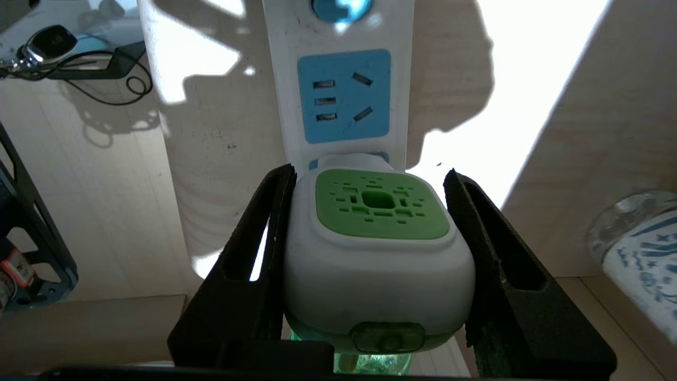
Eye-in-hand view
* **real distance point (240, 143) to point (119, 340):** 157.0 cm
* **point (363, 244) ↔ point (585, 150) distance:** 19.4 cm
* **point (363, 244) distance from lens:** 7.6 cm
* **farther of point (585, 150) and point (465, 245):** point (585, 150)
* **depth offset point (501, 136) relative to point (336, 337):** 11.4 cm
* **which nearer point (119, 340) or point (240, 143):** point (240, 143)
